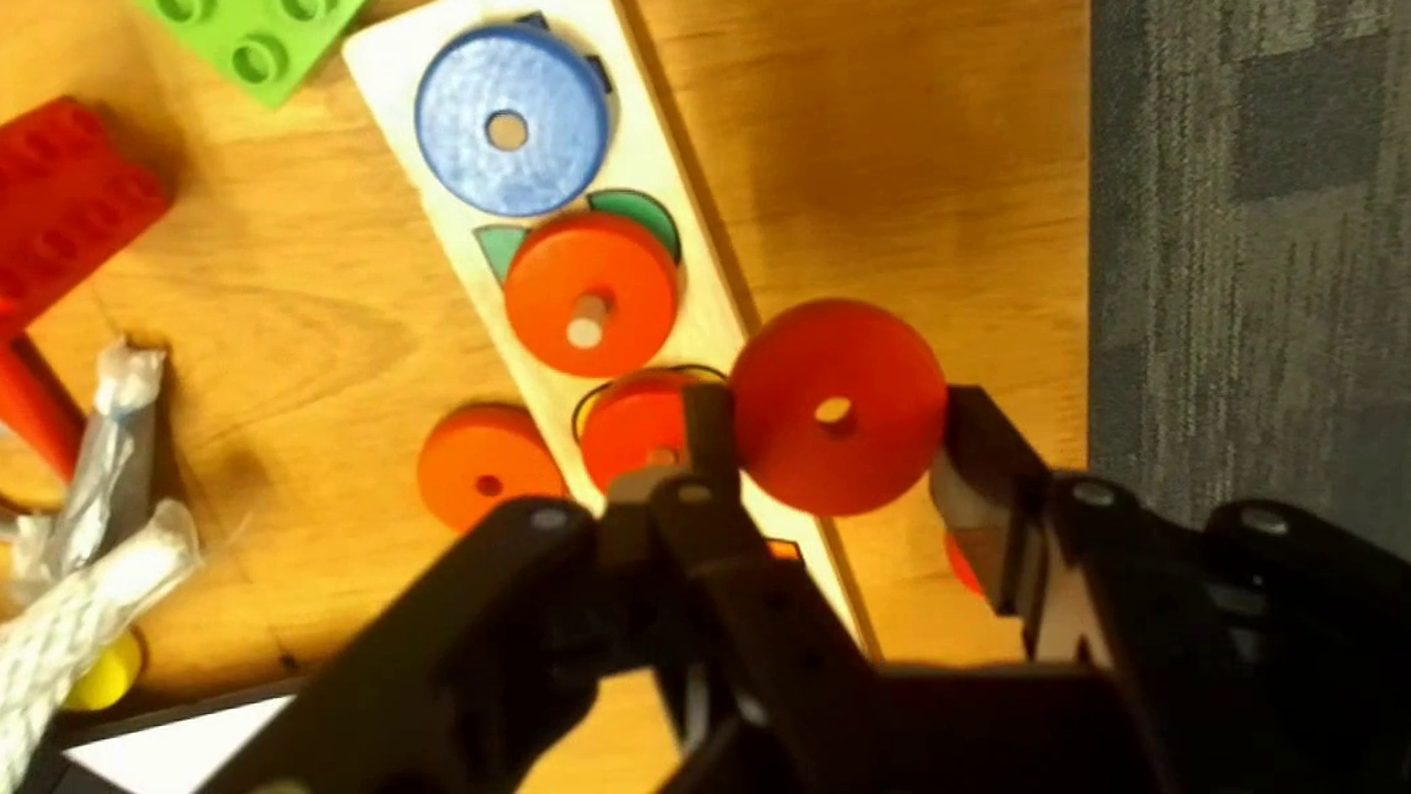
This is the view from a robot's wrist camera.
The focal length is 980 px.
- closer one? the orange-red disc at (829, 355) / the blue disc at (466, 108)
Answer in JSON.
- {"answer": "orange-red disc"}
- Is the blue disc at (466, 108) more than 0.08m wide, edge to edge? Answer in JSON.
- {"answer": false}
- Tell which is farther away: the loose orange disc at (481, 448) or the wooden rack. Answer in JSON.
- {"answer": "loose orange disc"}
